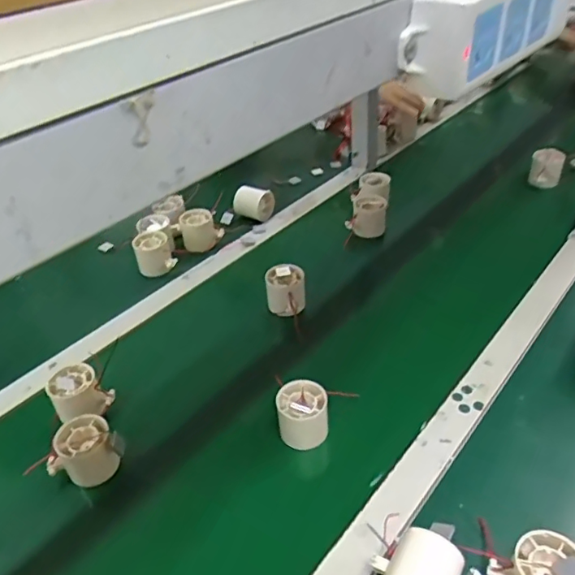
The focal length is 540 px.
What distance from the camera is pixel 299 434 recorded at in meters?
0.582

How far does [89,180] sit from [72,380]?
0.512 meters

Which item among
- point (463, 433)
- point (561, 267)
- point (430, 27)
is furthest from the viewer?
point (561, 267)

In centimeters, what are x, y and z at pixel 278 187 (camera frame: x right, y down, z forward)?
(-1.9, -20.1, 107.9)

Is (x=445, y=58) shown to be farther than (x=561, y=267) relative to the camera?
No

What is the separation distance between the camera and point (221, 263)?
873 millimetres

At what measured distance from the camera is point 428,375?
1368 mm

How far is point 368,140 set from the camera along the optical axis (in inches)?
40.46

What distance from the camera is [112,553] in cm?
58.0

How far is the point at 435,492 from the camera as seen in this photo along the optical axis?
53.8 centimetres

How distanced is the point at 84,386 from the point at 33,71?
0.526 metres

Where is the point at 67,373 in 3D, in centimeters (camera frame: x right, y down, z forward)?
(-26.0, 10.1, 63.6)

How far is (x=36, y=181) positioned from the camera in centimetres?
16.3

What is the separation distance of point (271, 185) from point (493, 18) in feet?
2.766

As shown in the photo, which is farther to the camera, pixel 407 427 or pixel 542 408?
pixel 407 427

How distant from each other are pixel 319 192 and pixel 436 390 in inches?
24.54

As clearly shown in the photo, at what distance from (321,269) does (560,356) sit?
1.739 feet

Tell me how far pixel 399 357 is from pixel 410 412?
0.178 metres

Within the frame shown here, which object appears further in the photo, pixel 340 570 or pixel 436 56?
pixel 340 570

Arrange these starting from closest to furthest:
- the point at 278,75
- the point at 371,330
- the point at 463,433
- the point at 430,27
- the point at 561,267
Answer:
the point at 278,75 → the point at 430,27 → the point at 463,433 → the point at 561,267 → the point at 371,330

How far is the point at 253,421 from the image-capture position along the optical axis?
67.1 cm

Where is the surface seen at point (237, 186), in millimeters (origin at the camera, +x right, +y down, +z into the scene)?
(-90, -183, 973)

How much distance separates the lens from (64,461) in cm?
55.0
